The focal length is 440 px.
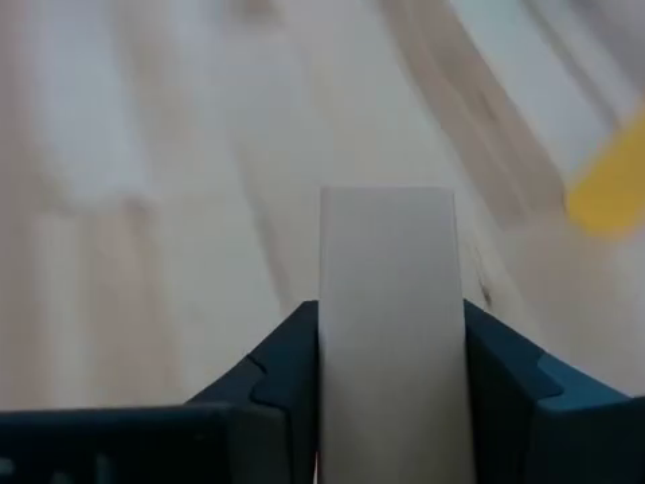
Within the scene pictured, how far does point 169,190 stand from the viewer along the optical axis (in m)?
0.195

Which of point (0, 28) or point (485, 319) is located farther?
point (0, 28)

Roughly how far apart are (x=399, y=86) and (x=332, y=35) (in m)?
0.048

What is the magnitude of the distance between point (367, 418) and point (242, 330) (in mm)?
97

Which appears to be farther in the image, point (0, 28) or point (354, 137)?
point (0, 28)

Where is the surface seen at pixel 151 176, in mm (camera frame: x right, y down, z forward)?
(-77, -29, 198)

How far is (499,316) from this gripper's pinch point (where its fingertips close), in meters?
0.077

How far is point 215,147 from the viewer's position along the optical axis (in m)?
0.203

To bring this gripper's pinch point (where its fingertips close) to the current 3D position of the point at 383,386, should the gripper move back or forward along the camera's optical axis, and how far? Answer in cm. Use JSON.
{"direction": "back", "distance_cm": 2.9}

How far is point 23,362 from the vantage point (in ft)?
0.547

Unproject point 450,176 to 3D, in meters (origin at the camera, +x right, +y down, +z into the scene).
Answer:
(0.057, -0.029, 0.190)

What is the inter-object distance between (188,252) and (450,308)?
0.413 ft

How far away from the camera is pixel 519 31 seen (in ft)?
0.735

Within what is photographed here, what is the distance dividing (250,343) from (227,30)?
16.8 cm

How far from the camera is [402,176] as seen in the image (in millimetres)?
191

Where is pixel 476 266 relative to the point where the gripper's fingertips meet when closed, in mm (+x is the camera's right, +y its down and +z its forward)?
(48, -10, 64)

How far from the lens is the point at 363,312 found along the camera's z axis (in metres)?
0.085

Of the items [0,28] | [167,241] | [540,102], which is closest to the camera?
[167,241]

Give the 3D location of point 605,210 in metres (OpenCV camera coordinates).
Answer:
(0.109, -0.012, 0.163)

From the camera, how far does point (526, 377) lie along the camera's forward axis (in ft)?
0.215

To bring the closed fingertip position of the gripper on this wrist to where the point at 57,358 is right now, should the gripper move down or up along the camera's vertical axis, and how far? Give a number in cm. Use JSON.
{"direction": "down", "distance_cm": 2.4}

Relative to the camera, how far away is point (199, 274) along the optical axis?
0.177m

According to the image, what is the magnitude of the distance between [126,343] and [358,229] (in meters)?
0.119

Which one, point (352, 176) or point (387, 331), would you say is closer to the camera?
point (387, 331)

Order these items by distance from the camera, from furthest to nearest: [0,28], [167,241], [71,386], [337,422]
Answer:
[0,28] > [167,241] > [71,386] > [337,422]

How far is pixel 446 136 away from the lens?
0.199 meters
